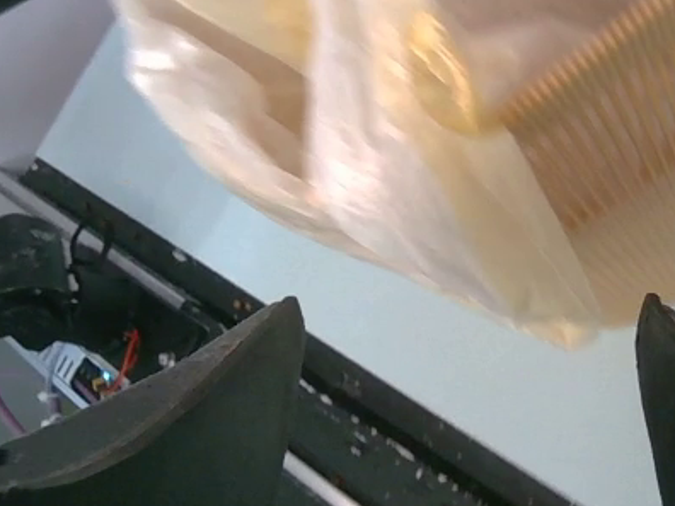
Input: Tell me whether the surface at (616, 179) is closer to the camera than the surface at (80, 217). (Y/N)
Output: Y
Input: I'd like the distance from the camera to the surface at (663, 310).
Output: Looking through the camera, the surface at (663, 310) is about 13.0 centimeters away.
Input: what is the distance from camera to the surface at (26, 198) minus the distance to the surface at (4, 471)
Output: The distance from the camera to the surface at (26, 198) exceeds that to the surface at (4, 471) by 75.3 centimeters.
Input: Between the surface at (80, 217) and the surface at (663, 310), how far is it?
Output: The real-world distance between the surface at (663, 310) and the surface at (80, 217) is approximately 71.7 centimeters.
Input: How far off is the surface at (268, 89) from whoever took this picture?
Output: Seen from the camera, the surface at (268, 89) lies at a depth of 25.8 centimeters.
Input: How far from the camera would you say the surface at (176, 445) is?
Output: Looking through the camera, the surface at (176, 445) is about 9.0 centimeters away.
